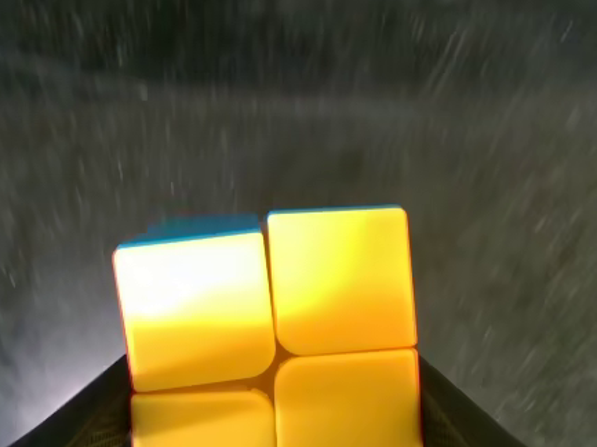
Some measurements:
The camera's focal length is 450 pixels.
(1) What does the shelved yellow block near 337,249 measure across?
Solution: Close to 0.025 metres.
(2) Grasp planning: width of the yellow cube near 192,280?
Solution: The yellow cube near 192,280: about 0.026 metres.
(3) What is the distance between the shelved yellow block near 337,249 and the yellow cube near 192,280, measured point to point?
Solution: About 0.026 metres, straight-line.
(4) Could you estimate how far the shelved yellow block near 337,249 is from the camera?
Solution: Roughly 0.081 metres from the viewpoint.
